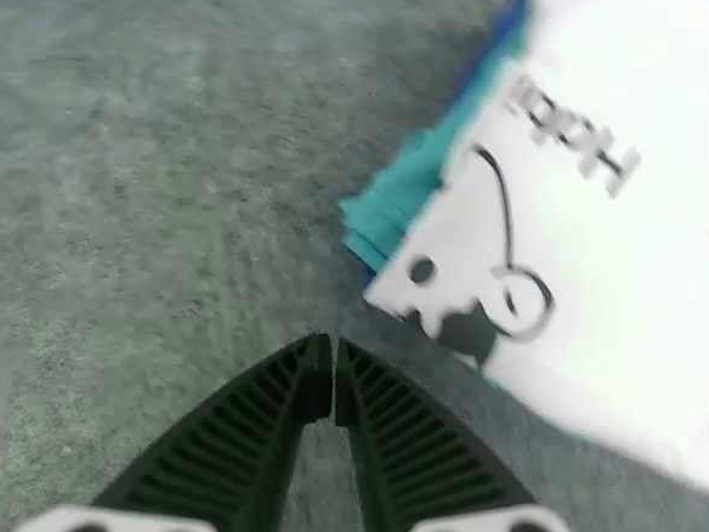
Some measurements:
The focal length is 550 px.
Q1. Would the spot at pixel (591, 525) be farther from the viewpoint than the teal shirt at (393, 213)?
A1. Yes.

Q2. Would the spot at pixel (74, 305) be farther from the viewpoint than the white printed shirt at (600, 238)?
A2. Yes.

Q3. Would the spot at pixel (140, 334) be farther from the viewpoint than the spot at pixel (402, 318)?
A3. Yes.

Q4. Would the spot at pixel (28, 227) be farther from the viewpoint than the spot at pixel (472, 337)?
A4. Yes.

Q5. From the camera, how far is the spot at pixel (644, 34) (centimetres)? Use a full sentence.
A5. The spot at pixel (644, 34) has a depth from the camera of 20.4 centimeters.

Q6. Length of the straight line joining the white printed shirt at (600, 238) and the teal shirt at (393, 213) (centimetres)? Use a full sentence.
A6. Going straight from the white printed shirt at (600, 238) to the teal shirt at (393, 213) covers 7.8 centimeters.

